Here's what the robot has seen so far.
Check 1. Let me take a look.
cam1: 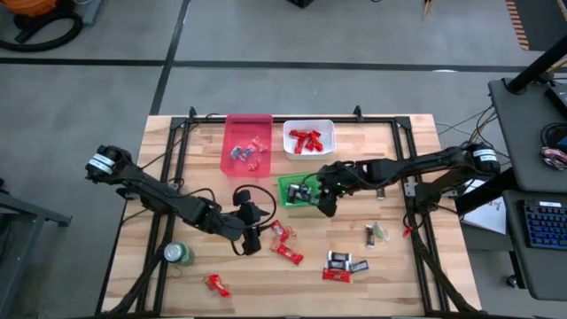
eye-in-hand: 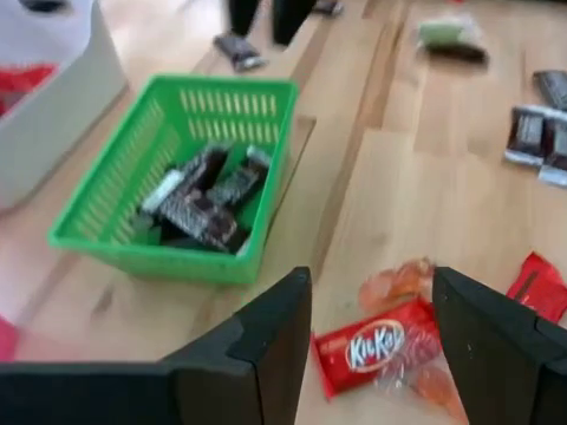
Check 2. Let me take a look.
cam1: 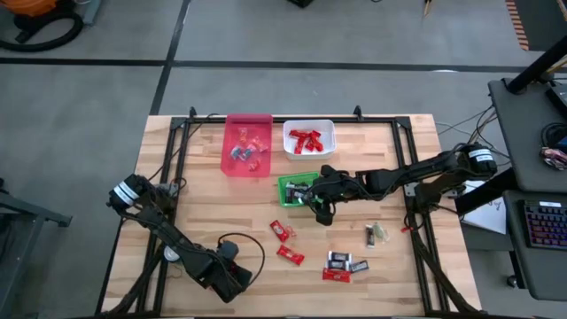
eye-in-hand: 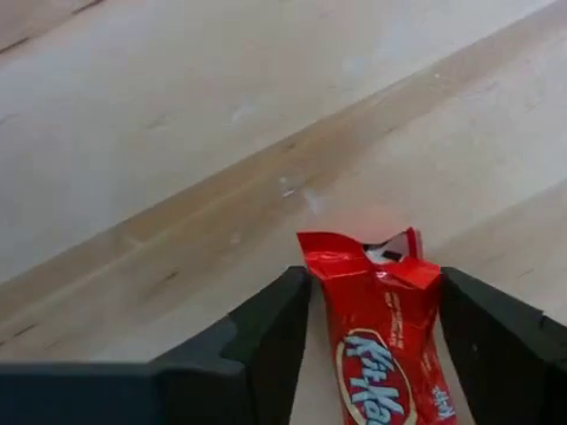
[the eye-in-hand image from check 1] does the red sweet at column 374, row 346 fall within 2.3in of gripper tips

Nope.

